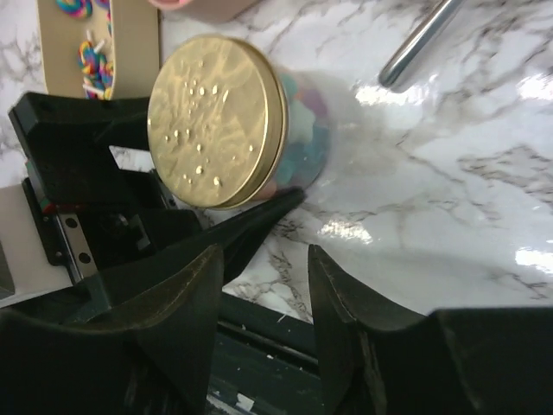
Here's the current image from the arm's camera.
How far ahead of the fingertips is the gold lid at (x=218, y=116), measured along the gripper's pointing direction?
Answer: About 53 millimeters.
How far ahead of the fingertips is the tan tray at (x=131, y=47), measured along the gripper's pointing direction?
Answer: About 160 millimeters.
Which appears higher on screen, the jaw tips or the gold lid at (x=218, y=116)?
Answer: The gold lid at (x=218, y=116).
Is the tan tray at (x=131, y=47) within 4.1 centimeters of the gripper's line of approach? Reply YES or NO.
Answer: NO.
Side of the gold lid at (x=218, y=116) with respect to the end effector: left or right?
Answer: Left.
